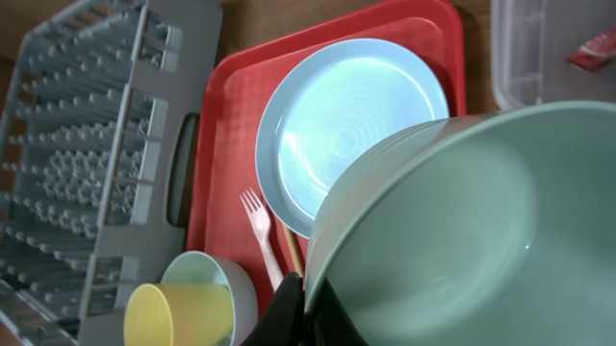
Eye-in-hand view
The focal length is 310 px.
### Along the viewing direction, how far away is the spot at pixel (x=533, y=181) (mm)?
The depth of the spot at pixel (x=533, y=181) is 116 mm.

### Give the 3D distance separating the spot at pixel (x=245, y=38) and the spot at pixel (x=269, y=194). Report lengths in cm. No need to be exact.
The spot at pixel (x=245, y=38) and the spot at pixel (x=269, y=194) sit about 22 cm from each other.

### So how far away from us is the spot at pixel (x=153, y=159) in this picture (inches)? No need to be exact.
The spot at pixel (x=153, y=159) lies at roughly 14 in from the camera.

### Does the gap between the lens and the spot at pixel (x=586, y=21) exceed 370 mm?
no

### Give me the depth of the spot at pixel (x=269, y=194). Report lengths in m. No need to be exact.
The camera sees the spot at pixel (x=269, y=194) at a depth of 0.31 m.

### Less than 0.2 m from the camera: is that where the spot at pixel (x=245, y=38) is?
no

